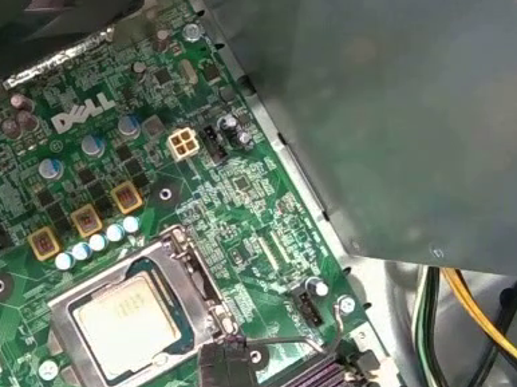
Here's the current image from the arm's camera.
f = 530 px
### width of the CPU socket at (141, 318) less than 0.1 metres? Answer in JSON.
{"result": true}

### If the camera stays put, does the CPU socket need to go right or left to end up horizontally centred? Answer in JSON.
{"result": "right"}

